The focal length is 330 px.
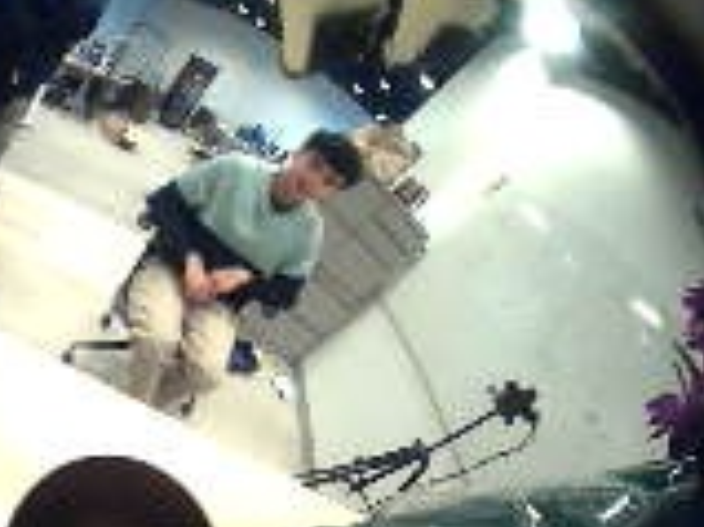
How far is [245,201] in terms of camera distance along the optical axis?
3.740 feet

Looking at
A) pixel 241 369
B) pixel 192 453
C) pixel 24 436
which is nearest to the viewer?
pixel 24 436

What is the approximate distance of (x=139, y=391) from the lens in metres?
0.92

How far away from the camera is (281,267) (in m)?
1.26

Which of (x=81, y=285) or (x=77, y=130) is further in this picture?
(x=77, y=130)

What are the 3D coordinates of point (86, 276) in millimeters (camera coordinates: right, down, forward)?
(-1442, -55, 1554)

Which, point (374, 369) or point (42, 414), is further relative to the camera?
point (374, 369)

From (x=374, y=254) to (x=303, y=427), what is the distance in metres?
1.26

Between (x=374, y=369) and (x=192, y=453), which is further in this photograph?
(x=374, y=369)

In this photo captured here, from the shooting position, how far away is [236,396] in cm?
181.8

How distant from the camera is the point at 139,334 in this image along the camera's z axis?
0.90 m

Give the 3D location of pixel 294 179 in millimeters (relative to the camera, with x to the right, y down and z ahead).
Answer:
(-153, -253, 1075)

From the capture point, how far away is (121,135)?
13.202ft

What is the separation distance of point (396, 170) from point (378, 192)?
200 millimetres

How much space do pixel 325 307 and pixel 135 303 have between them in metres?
1.70

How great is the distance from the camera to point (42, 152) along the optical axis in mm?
2373

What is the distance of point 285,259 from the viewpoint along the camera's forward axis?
124.2cm

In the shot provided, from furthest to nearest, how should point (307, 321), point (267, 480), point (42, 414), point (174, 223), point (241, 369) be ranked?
point (307, 321)
point (241, 369)
point (174, 223)
point (267, 480)
point (42, 414)

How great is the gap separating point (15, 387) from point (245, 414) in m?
1.68

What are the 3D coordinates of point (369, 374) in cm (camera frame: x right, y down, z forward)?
(13.3, 66.2, 213.9)

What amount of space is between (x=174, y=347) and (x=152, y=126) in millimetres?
5606

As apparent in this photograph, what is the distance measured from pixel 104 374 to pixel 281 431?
119.8cm

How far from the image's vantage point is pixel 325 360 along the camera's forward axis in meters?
2.48
